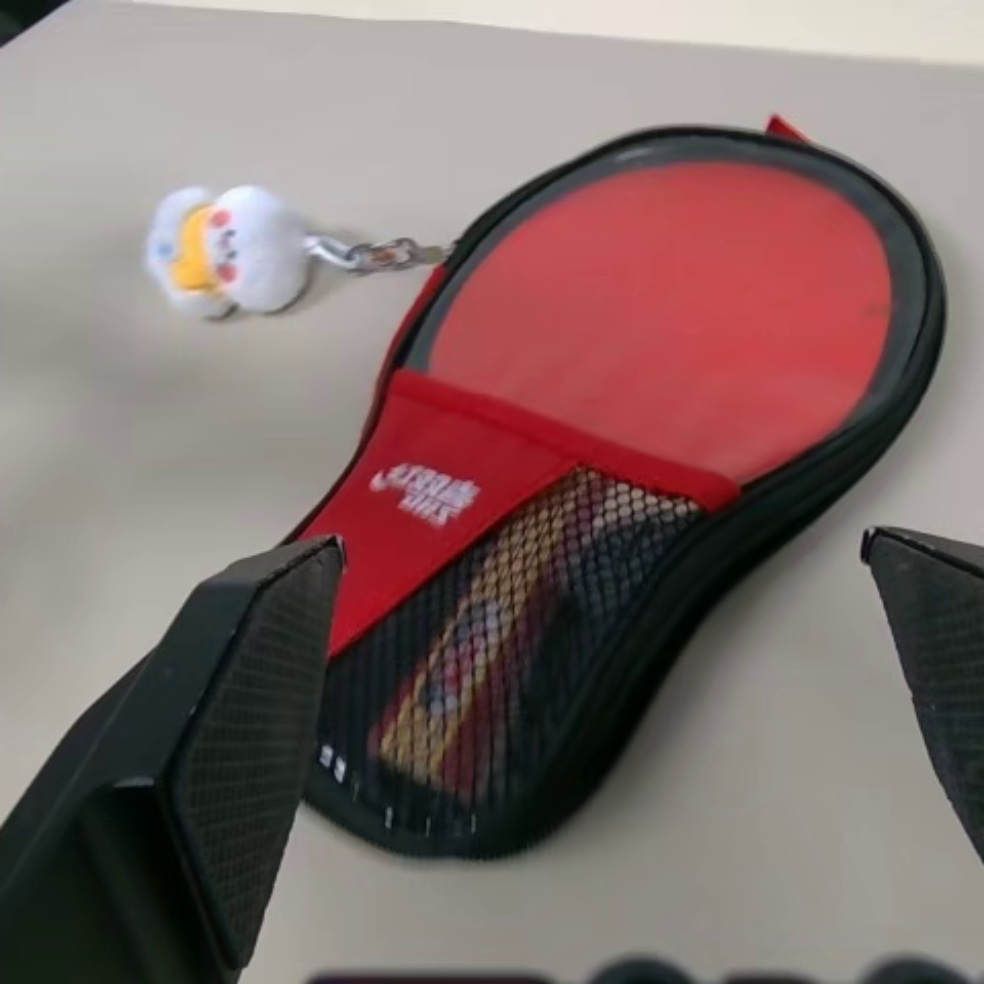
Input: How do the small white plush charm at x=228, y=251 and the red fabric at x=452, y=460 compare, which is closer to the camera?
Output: the red fabric
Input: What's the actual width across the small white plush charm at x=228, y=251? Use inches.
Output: 2.6 in
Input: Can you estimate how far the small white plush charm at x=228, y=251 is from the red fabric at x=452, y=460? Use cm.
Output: 14.5 cm
